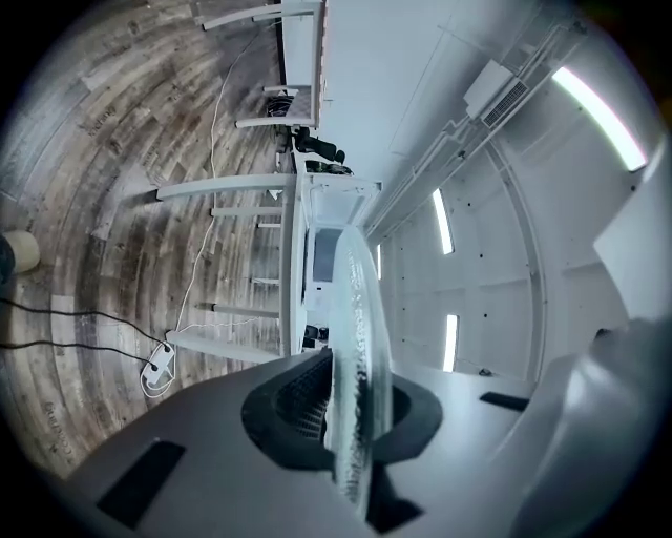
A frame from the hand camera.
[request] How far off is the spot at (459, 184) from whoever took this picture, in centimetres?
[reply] 262.9 cm.
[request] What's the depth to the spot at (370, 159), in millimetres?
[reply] 3210 mm.
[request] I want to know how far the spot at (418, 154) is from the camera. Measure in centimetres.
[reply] 289.7 cm.
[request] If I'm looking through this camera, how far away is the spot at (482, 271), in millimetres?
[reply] 2221 mm.
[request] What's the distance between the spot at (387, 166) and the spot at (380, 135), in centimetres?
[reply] 88.4 cm.
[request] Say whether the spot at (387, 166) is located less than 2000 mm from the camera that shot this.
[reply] No.
